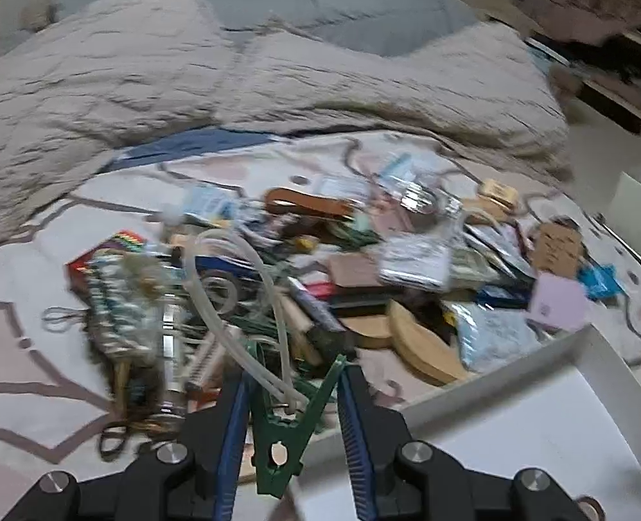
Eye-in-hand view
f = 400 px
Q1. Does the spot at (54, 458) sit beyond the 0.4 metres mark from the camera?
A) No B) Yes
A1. A

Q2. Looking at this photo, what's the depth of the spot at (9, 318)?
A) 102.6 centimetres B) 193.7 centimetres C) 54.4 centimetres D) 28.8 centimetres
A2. D

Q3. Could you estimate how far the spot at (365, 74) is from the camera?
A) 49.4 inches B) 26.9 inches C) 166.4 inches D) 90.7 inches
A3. B

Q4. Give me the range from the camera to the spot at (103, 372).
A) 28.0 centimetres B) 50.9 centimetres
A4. A

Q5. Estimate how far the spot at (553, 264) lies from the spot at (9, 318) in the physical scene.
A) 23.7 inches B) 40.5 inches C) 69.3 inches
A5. A

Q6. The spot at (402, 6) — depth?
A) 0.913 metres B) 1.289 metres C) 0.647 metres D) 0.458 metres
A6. A

